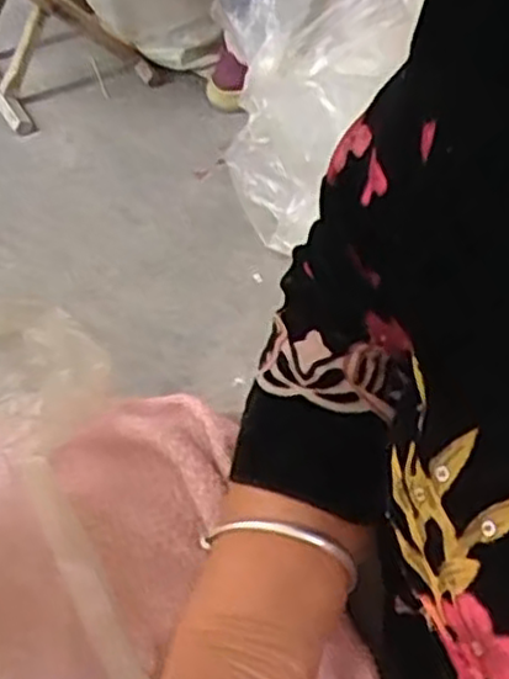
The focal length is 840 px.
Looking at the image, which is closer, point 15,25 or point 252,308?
point 252,308

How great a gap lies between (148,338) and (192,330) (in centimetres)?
5.7

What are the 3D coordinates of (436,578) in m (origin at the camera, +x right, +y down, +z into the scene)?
(0.058, 0.076, 0.261)

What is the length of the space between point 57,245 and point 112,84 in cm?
36.1

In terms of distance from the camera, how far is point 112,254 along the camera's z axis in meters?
1.186

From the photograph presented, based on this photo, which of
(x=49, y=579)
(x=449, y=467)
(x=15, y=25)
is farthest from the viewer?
(x=15, y=25)

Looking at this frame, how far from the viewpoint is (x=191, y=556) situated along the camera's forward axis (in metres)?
0.429

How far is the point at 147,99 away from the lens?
1387 millimetres

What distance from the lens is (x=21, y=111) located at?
139.1 cm

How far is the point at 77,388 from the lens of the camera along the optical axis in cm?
45.6

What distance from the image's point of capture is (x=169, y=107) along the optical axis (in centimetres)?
137.5

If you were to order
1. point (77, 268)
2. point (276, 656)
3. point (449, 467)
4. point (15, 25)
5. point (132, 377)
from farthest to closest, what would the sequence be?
point (15, 25)
point (77, 268)
point (132, 377)
point (276, 656)
point (449, 467)

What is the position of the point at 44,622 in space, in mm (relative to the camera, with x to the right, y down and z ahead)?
(-102, 139, 419)

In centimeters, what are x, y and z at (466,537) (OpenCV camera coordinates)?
(6.4, 6.0, 24.6)

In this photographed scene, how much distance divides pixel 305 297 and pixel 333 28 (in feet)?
2.716

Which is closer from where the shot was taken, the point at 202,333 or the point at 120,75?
the point at 202,333

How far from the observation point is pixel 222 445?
0.437 meters

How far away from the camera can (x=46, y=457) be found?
0.400m

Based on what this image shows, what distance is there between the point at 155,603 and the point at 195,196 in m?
0.898

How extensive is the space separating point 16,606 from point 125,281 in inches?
30.35

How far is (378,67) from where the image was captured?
1.074 m

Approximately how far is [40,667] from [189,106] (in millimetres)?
1091

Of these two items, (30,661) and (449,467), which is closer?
(449,467)
